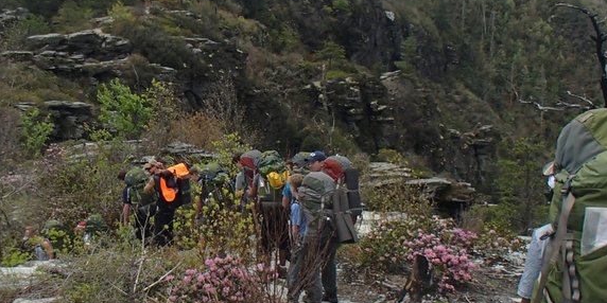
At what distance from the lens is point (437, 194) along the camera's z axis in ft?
45.5

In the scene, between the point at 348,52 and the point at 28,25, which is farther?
the point at 348,52

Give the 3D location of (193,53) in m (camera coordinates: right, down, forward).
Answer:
(-4.25, -3.79, 24.01)

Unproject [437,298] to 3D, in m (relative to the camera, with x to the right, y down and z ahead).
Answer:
(1.44, 1.58, 6.92)

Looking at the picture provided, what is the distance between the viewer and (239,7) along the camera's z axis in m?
41.8

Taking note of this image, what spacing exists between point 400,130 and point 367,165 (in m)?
24.3

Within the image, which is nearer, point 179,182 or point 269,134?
point 179,182

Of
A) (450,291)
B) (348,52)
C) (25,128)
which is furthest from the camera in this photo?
(348,52)

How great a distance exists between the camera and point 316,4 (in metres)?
49.6

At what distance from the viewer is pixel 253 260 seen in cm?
511

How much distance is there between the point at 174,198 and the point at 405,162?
301 inches

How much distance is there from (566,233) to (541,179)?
28590mm

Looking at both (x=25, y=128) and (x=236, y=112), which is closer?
(x=25, y=128)

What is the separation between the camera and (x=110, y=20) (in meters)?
23.9

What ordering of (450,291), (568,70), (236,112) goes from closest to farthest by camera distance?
(450,291)
(236,112)
(568,70)

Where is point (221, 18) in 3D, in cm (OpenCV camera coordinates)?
(-466, -752, 3529)

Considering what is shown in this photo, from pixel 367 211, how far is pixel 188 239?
4.52m

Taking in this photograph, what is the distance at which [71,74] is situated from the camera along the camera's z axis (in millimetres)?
20111

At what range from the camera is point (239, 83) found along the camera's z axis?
26.5 meters

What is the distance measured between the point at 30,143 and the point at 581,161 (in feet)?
39.6

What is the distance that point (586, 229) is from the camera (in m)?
1.91

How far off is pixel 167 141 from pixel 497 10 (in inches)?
2450

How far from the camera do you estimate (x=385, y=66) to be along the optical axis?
5161 centimetres
